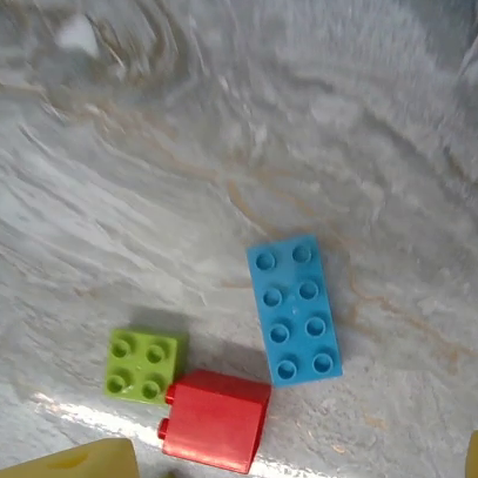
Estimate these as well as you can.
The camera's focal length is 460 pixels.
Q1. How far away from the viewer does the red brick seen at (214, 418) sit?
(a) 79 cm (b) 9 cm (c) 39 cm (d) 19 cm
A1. (d)

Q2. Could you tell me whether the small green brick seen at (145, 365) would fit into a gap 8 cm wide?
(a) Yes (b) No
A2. (a)

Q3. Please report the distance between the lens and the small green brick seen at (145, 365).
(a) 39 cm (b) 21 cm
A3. (b)

